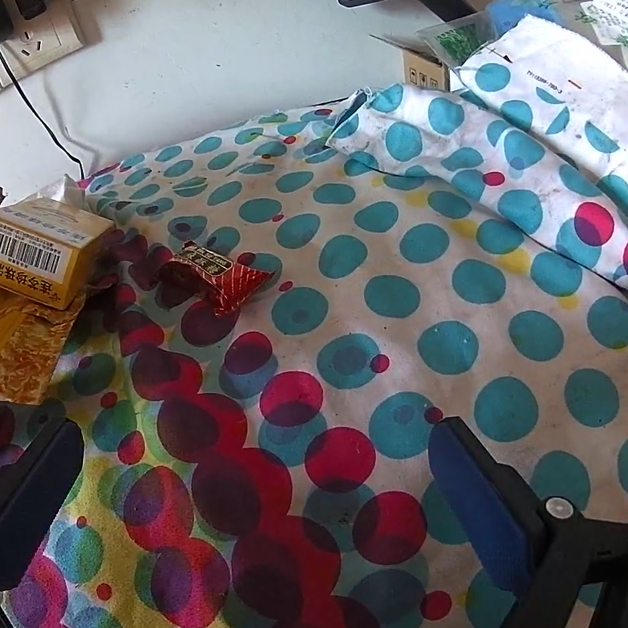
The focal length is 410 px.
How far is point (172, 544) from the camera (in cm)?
12.1
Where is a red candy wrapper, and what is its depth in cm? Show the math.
Location: (221, 276)
Opposite edges: (206, 299), (222, 255)
Size in the image = √((222 − 206)² + (299 − 255)²) = 47 px
Actual size ≈ 2.1 cm
Distance = focal length × actual size ÷ size in the image = 410 × 2.1 ÷ 47 = 18.3 cm
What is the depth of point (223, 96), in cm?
32.9
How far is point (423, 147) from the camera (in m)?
0.21
